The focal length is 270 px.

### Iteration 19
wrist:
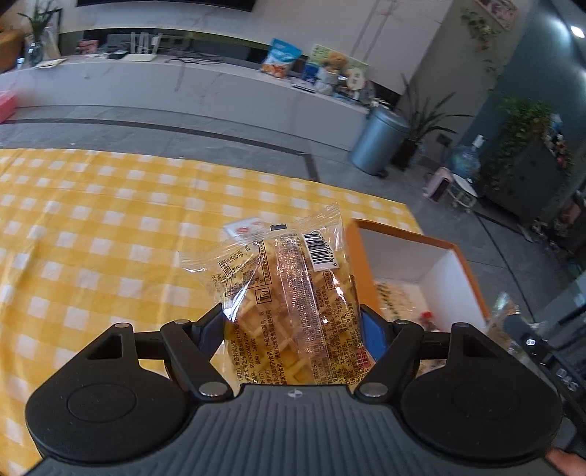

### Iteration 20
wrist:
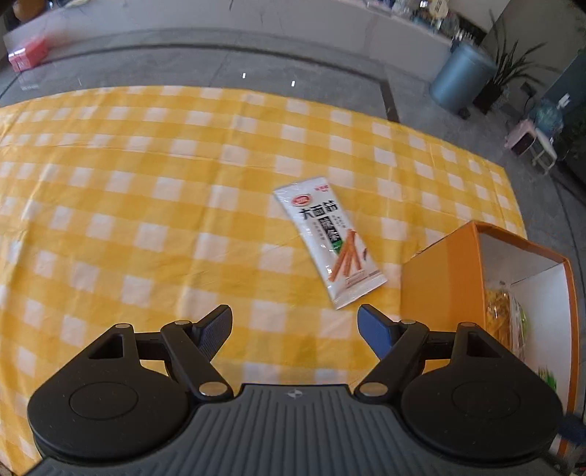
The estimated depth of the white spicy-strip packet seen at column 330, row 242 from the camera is 0.26 metres.
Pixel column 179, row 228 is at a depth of 0.25 metres.
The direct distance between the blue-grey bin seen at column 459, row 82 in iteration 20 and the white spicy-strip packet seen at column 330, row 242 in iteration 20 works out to 1.37 metres.
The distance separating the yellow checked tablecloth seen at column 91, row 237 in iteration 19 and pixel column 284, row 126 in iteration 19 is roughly 1.46 metres.
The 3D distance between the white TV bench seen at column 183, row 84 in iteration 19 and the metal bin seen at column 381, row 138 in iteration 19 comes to 1.18 metres.
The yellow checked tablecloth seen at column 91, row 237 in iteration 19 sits 0.30 metres from the camera.
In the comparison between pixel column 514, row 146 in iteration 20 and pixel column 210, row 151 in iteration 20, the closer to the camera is pixel column 210, row 151 in iteration 20.
